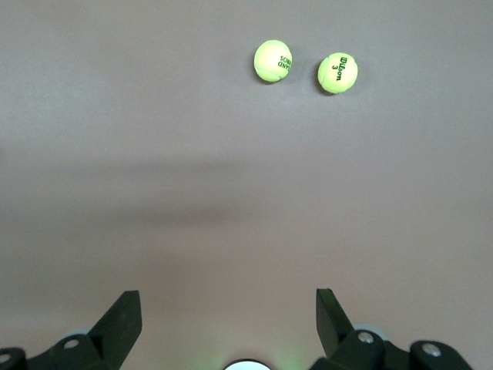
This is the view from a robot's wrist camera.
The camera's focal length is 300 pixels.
Is the yellow-green tennis ball @ <337, 69> small enough across to fit a 120 mm opening? (Y/N)
=> Y
